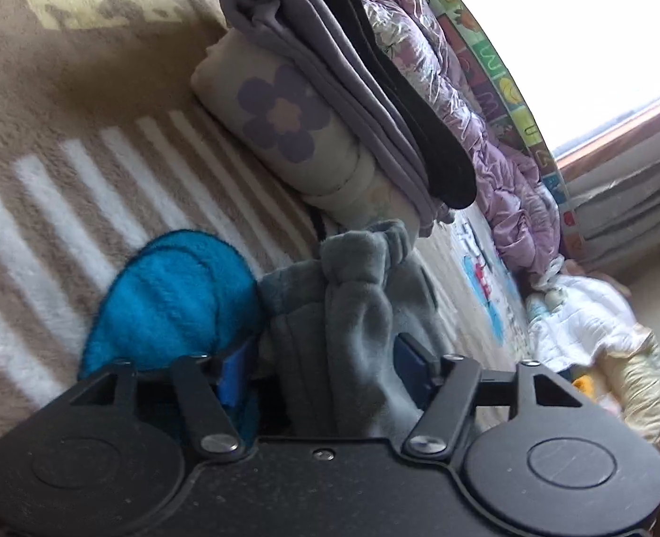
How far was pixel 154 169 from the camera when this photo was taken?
14.0 cm

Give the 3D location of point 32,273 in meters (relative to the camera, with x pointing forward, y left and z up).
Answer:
(0.082, 0.094, -0.002)

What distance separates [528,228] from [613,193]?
2.099 ft

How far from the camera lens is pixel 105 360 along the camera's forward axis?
0.093m

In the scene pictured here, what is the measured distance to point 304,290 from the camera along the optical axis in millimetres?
146

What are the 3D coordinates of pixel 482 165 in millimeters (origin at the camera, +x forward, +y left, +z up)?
(1164, -562, 375)

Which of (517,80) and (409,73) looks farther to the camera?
(517,80)

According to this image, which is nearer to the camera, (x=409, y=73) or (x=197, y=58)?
(x=197, y=58)

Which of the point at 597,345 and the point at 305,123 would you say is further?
the point at 597,345

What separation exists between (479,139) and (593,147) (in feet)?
2.507

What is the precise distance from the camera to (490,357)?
1.580 ft

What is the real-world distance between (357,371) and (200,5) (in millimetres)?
316

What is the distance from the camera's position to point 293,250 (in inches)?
7.96

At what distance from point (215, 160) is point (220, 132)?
1.01 inches

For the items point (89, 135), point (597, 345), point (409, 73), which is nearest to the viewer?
point (89, 135)

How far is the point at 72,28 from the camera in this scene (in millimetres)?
117

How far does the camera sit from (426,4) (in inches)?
41.56

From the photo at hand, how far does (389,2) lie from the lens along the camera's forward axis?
0.982 m

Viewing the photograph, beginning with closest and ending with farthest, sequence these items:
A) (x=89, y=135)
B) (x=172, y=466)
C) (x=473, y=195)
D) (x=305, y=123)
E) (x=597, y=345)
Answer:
(x=172, y=466), (x=89, y=135), (x=305, y=123), (x=473, y=195), (x=597, y=345)

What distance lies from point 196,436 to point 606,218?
193.4cm

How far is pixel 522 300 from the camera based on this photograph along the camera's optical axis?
1.229 metres

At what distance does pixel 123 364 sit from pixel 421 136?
23.8 cm

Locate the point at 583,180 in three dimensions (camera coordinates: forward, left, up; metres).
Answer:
(1.343, -1.238, 0.418)
